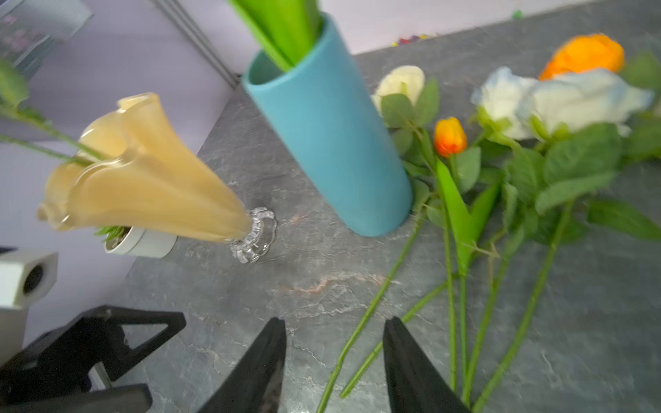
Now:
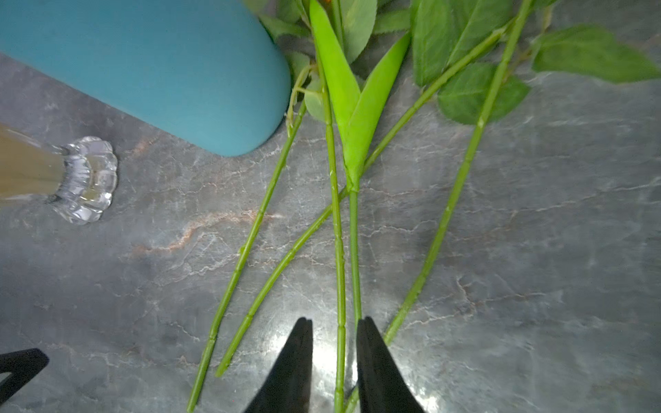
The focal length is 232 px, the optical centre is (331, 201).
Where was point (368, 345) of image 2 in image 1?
on the gripper
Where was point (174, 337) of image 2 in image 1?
[304, 360]
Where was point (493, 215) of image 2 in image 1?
[568, 310]
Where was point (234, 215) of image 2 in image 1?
[362, 276]
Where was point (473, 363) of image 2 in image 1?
out of view
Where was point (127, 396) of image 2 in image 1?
hidden
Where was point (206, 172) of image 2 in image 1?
[342, 243]
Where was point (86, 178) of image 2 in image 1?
[256, 232]
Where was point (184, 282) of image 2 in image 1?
[317, 318]
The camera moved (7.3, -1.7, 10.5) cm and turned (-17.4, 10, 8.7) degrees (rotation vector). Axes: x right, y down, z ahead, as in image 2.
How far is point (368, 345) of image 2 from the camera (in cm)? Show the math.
In image 1: it moves with the camera, so can't triangulate
Depth ≈ 7.7 cm
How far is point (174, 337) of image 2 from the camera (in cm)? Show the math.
In image 1: (304, 360)
Lens distortion: small, but non-square pixels can throw off triangulation
Depth ≈ 20.0 cm
